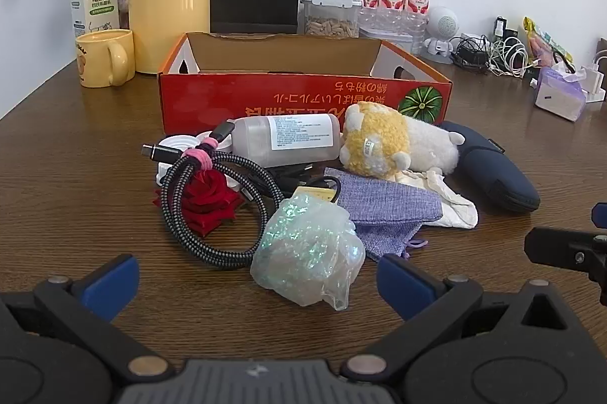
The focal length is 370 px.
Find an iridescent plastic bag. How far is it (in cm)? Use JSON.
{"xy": [310, 256], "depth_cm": 19.1}
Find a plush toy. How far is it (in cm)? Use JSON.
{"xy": [382, 141], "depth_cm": 27.6}
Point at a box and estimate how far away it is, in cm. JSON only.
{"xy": [212, 78], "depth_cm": 36.2}
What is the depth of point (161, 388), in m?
0.053
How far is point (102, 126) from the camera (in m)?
0.419
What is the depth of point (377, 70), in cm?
58.5
